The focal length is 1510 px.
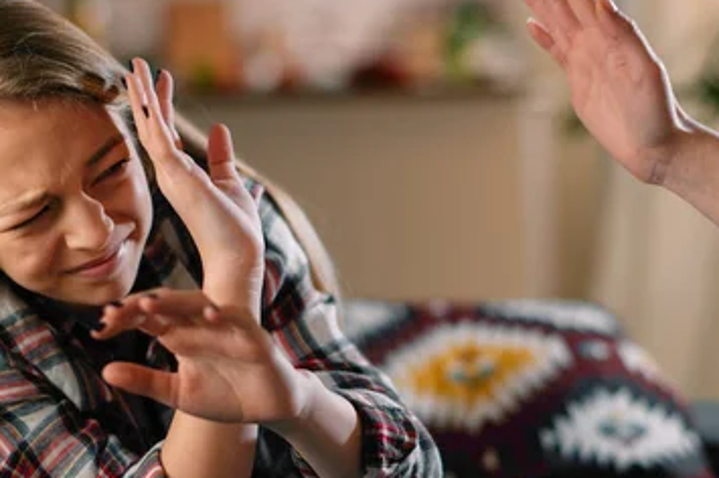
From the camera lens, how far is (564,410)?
1.89 m

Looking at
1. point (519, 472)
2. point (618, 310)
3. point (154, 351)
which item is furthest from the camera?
point (618, 310)

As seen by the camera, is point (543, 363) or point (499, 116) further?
point (499, 116)

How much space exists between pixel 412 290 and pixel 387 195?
10.7 inches

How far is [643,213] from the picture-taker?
4004 mm

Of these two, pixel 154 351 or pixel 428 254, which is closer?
pixel 154 351

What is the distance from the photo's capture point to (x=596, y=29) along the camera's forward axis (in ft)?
3.81

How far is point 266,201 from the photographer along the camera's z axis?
4.43 ft

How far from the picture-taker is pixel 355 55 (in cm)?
435

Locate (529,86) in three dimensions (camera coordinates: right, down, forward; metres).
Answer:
(0.48, -0.43, 4.28)

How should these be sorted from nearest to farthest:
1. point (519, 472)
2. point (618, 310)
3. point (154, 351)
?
point (154, 351)
point (519, 472)
point (618, 310)

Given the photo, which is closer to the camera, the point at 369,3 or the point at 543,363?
the point at 543,363

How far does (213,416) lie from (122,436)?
285 millimetres

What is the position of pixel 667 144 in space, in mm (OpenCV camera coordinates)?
(231, -71, 1141)

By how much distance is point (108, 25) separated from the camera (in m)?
4.37

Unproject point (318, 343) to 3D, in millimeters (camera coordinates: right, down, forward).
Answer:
(-35, 89, 1286)

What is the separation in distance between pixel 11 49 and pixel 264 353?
1.24 feet

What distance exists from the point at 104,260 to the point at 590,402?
35.9 inches

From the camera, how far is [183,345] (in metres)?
0.97

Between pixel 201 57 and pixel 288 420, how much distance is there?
129 inches

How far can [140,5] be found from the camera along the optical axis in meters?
4.41

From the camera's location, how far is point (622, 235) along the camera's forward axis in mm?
4039

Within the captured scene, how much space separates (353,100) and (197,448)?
10.2 feet
